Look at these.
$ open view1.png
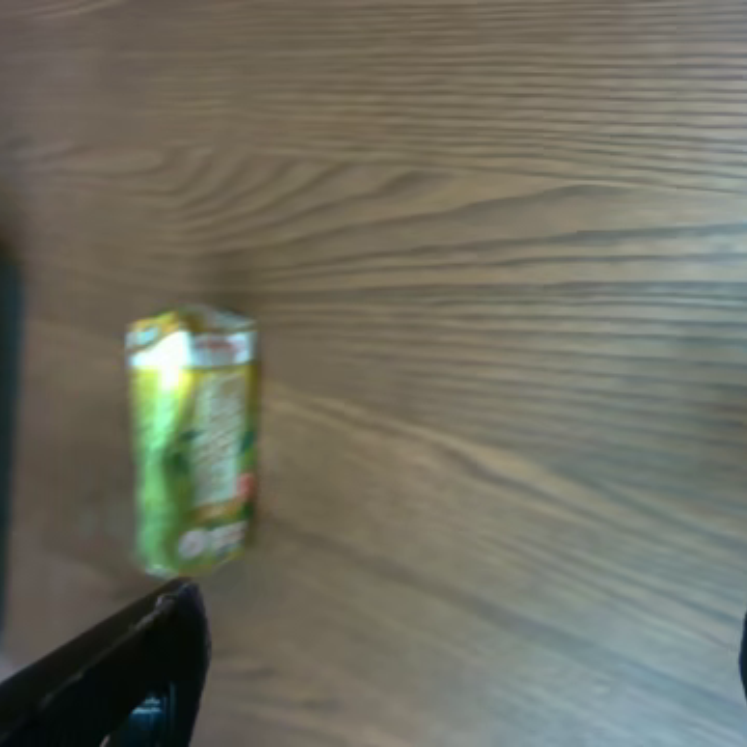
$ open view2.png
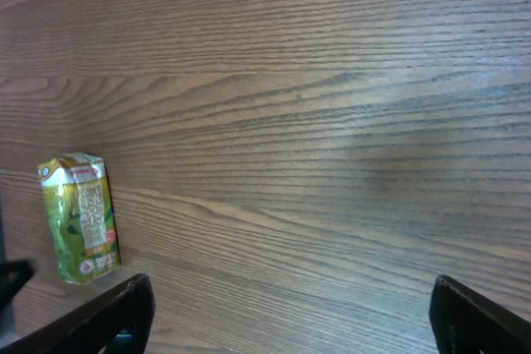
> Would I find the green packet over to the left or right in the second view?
left
